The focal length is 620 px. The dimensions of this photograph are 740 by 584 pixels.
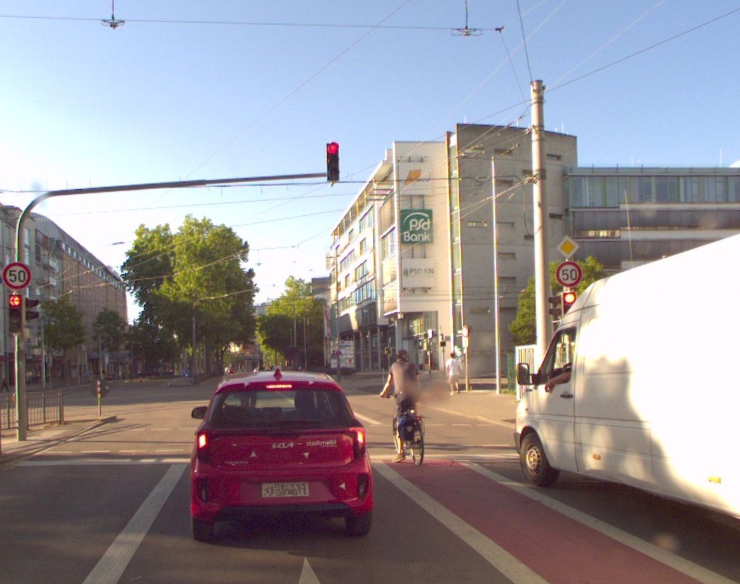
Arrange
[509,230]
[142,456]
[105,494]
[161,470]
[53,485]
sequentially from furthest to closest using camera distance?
[509,230] > [142,456] > [161,470] > [53,485] > [105,494]

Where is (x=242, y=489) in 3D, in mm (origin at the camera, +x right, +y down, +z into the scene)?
(-1068, 1626, 4904)

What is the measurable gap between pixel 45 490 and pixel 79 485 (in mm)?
425

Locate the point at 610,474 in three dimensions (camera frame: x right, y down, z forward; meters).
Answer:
(2.38, 1.84, 6.48)

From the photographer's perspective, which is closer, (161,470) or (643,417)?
(643,417)

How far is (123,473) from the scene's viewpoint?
324 inches

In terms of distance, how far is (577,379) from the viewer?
7.12m

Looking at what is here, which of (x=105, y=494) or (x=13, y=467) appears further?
(x=13, y=467)

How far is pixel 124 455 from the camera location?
32.8 feet

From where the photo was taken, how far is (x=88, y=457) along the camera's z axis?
31.8 ft

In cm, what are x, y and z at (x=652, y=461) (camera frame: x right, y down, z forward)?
(247, 151, 579)

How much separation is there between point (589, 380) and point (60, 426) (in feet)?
45.2

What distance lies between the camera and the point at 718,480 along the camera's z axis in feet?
16.5

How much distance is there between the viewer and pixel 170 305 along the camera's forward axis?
60.4 m

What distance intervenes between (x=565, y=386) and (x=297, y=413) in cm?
356

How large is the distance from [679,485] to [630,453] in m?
0.68

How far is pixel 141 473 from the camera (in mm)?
8378

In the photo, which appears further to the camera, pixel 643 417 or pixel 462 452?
pixel 462 452

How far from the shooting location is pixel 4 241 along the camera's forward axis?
74268mm

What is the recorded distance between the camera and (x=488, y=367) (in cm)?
6392

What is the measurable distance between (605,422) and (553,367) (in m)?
1.69

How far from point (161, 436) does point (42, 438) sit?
2612 millimetres

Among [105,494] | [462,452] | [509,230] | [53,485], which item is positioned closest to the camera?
[105,494]
